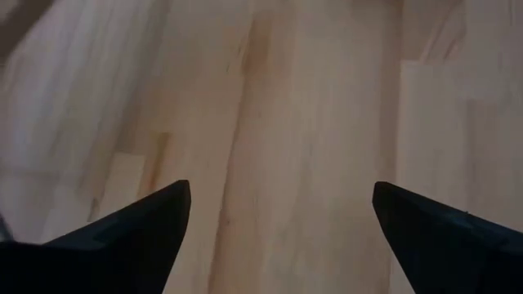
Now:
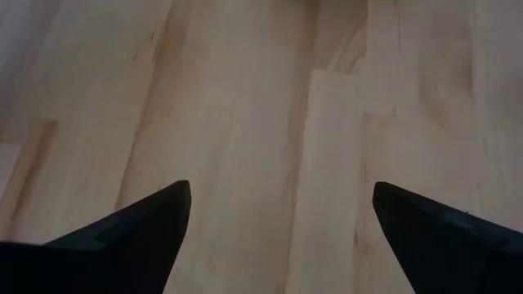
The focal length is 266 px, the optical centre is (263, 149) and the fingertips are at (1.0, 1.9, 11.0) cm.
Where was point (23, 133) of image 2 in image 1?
[145, 144]
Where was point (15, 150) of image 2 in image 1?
[140, 160]
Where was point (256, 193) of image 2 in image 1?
[348, 192]
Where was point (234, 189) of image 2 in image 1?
[326, 187]
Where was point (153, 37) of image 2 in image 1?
[240, 50]
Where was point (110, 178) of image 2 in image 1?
[215, 183]
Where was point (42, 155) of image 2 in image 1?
[160, 163]
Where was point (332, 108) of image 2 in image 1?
[427, 99]
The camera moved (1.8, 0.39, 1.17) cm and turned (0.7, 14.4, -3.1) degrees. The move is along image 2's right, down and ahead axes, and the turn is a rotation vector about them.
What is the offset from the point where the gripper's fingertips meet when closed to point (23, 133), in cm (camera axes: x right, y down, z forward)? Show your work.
In image 1: (145, 144)
Lens distortion: small, but there's too little parallax to triangulate reliably
Depth ≈ 21.9 cm
Right of the camera ≈ -20.1 cm
Down from the camera ≈ -1.4 cm
Offset = (right, down, depth) - fingertips = (-20.1, -1.4, 21.9) - (1.0, 1.9, 11.0) = (-21.1, -3.3, 10.9) cm
Is that point where the fingertips would close? no
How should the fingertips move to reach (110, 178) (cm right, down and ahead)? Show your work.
In image 1: (215, 183)
Lens distortion: small
With the camera's turn undone = (215, 183) rotated by (-0.7, -14.4, 3.1) degrees = (139, 185)
Shift in x = 139 - 110 = 29 px
Pixels from centre = 139 - 263 = -124 px
Depth = (focal length × move right - pixels from centre × move ahead) / shift = (266 × 1.8 - (-124) × 1.17) / 29 = (478.8 - (-145.08)) / 29 = 623.88 / 29 = 21.5 cm
Right of the camera = (x - centre x) × depth / focal length = (110 - 263) × 21.5 / 266 = -12.4 cm
Down from the camera = (y - centre y) × depth / focal length = (178 - 149) × 21.5 / 266 = 2.3 cm
Offset = (right, down, depth) - fingertips = (-12.4, 2.3, 21.5) - (1.0, 1.9, 11.0) = (-13.4, 0.4, 10.5) cm
Is that point where the fingertips would close? no
